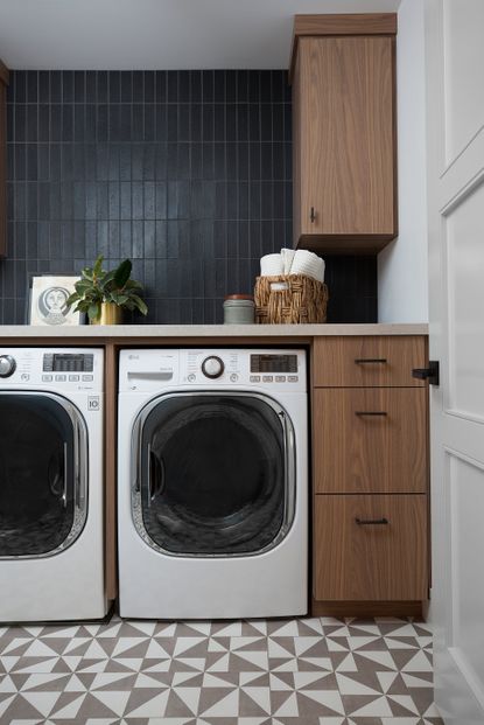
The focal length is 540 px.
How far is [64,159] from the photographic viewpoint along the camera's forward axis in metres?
2.46

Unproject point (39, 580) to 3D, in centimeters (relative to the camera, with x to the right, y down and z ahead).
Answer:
(-65, 70, 175)

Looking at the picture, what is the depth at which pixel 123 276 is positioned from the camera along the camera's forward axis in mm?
2193

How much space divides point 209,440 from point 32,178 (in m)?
1.55

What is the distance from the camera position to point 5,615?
1756mm

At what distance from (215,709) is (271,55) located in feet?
7.88

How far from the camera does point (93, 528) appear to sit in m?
1.75

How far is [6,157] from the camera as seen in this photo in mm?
2453

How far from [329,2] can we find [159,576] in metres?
2.12

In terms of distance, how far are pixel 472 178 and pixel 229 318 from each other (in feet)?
3.91

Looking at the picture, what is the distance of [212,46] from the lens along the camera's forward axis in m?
2.27

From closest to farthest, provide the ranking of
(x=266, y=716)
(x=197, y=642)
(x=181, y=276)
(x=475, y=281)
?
(x=475, y=281)
(x=266, y=716)
(x=197, y=642)
(x=181, y=276)

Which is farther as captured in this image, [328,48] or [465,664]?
[328,48]

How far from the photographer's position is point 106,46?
2.26 m

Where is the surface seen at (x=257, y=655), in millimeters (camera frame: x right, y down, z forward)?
(44, 853, 1583)

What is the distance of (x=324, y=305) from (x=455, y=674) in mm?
1323

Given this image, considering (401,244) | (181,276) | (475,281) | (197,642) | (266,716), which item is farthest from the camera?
(181,276)

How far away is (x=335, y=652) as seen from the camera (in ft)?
5.27

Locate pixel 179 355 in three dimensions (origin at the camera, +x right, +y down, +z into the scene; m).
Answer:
(-0.20, -0.02, 1.76)

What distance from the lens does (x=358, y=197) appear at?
2.12 m

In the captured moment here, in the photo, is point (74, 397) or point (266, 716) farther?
point (74, 397)

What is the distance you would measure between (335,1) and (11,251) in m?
1.69

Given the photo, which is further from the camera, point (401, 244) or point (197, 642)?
point (401, 244)
